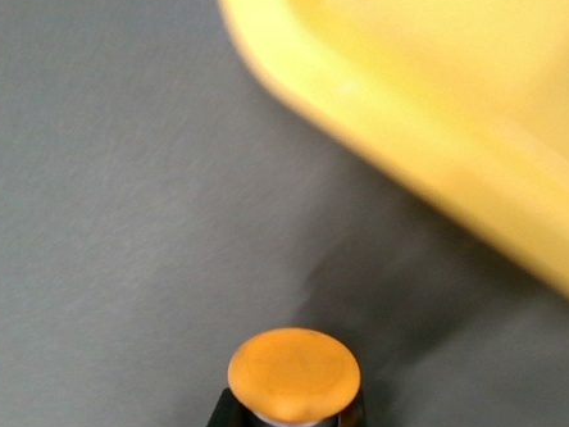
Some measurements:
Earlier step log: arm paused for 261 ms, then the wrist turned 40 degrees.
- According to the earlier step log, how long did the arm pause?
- 261 ms
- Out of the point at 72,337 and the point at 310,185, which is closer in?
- the point at 310,185
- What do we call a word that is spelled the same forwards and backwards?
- A word that reads the same in both directions is called a palindrome.
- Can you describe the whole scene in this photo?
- A close-up view looks onto a plain dark grey surface with soft shadows. Part of a glossy yellow object with a rounded corner fills the upper right, and a rounded orange tip on a dark mount pokes in at the bottom edge. The image is rather blurry.
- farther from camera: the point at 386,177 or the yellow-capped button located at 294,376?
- the point at 386,177
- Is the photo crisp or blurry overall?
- Rather blurry
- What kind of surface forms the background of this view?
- A plain, dark grey surface
